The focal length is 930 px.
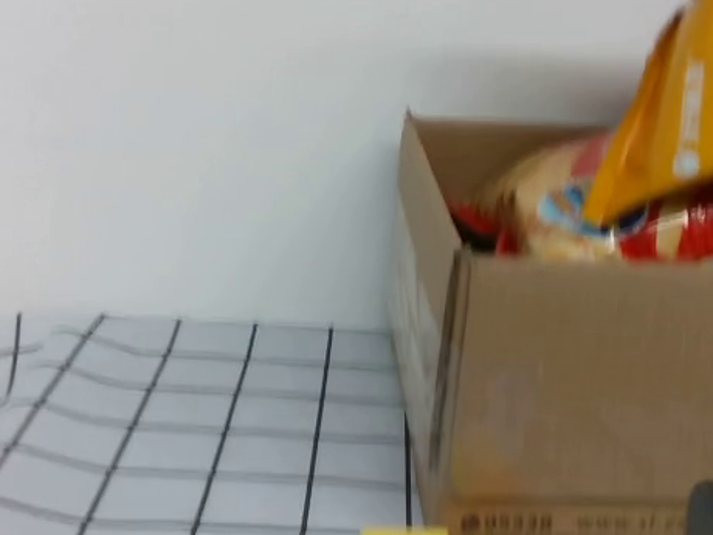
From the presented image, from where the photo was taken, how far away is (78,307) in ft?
1.970

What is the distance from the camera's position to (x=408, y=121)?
520 mm

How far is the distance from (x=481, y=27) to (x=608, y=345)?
24.6 cm

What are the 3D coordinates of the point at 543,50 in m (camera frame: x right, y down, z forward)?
(0.106, -0.124, 0.538)

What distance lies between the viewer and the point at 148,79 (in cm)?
54.3

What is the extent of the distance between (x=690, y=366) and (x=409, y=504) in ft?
0.503

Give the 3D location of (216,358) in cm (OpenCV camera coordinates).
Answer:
(-8.4, 5.5, 56.5)

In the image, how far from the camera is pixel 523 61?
541 mm

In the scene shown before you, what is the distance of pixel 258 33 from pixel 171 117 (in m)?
0.070

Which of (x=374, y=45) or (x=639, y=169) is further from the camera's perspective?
(x=374, y=45)

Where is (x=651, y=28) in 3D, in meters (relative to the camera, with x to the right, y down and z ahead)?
(0.167, -0.135, 0.534)

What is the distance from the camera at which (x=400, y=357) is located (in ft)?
1.667

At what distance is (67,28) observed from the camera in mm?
531

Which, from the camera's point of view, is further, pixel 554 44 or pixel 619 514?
pixel 554 44

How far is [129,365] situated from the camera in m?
0.552

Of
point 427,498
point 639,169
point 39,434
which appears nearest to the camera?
point 639,169

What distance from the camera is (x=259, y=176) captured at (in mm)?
566

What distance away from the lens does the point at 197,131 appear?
555 millimetres

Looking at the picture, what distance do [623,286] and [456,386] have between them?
0.073m

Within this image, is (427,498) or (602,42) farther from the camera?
(602,42)

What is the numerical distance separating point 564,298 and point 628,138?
83 millimetres

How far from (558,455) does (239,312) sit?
28.1 cm

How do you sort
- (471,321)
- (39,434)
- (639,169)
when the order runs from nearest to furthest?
(471,321) → (639,169) → (39,434)
